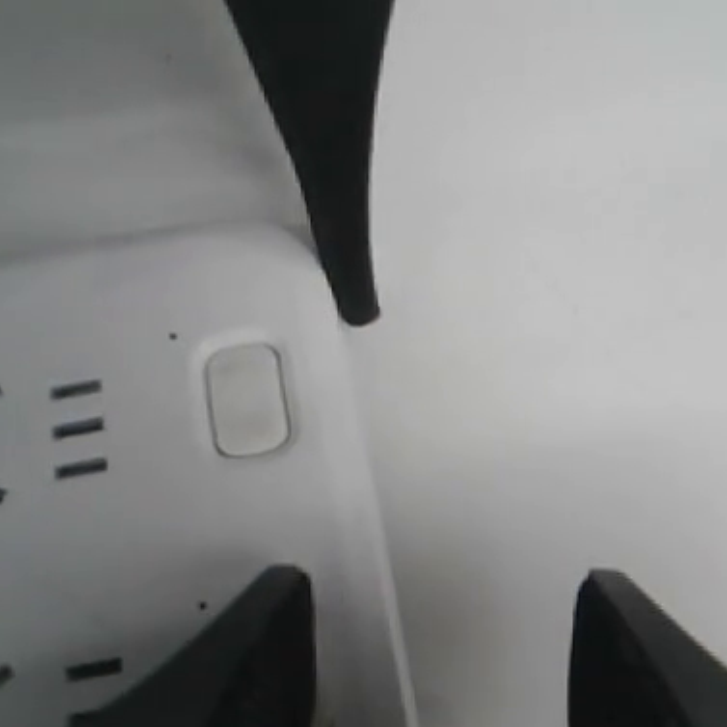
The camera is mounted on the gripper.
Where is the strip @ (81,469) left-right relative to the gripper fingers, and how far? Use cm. Looks like 5.1 centimetres to the left.
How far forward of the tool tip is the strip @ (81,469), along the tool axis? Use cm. 2.6 centimetres ahead.
